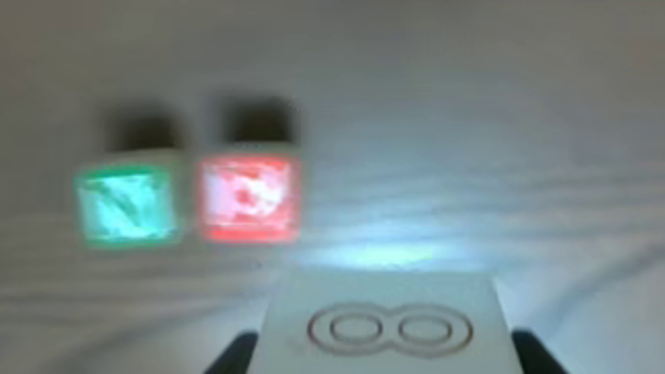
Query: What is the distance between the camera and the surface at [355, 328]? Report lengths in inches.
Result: 3.3 inches.
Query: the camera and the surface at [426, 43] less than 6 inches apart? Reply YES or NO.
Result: NO.
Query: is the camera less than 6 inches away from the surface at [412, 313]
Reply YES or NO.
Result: YES.
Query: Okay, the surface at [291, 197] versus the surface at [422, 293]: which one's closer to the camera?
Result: The surface at [422, 293].
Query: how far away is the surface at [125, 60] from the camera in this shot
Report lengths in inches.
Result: 10.2 inches.
